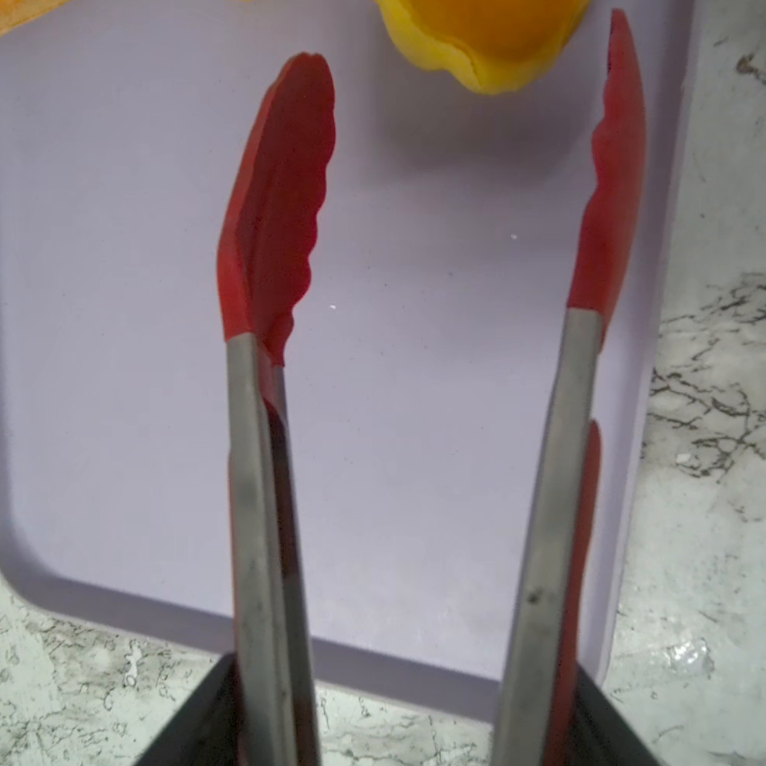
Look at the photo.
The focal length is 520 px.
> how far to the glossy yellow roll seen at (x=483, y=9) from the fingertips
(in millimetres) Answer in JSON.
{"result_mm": 144}
